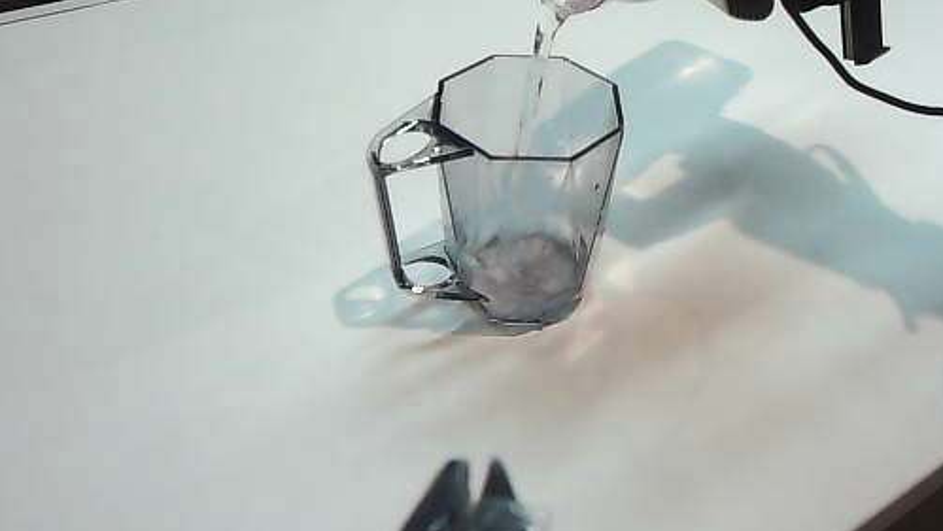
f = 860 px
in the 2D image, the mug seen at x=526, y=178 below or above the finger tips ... Above.
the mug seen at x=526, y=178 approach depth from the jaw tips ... 0.223 m.
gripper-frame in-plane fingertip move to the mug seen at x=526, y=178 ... 0.006 m left; 0.092 m down.
